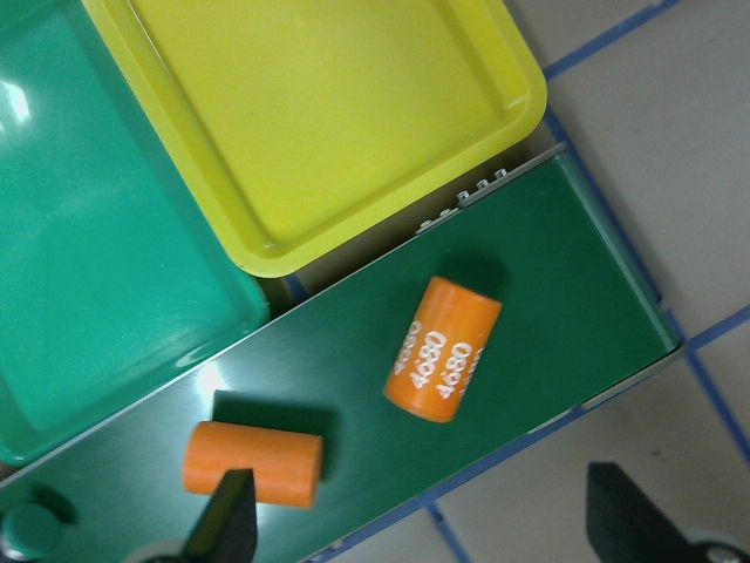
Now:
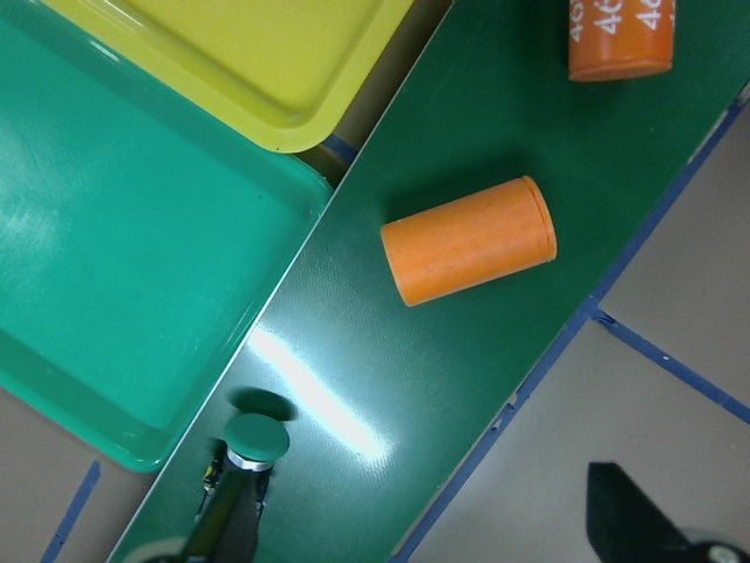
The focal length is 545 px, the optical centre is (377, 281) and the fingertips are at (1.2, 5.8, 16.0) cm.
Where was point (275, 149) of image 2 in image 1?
[240, 265]
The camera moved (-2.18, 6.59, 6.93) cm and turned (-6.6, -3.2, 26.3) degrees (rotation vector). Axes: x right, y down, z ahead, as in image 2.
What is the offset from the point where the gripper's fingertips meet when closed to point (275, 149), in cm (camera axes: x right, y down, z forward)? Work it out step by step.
In image 1: (240, 265)
Lens distortion: small
Without the rotation = (240, 265) rotated by (6.6, 3.2, -26.3) degrees = (263, 260)
Shift in y = 260 - 149 = 111 px
Pixels from centre = 260 - 281 = -21 px
Depth = (focal length · move down - pixels from centre · move ahead) / shift = (545 · 6.59 - (-21) · 6.93) / 111 = (3591.55 - (-145.53)) / 111 = 3737.08 / 111 = 33.7 cm
Right of the camera = (x - centre x) · depth / focal length = (275 - 377) · 33.7 / 545 = -6.3 cm
Down from the camera = (y - centre y) · depth / focal length = (149 - 281) · 33.7 / 545 = -8.2 cm
Offset = (right, down, depth) - fingertips = (-6.3, -8.2, 33.7) - (1.2, 5.8, 16.0) = (-7.5, -14.0, 17.7) cm
Would closing now pinch that exact spot? no
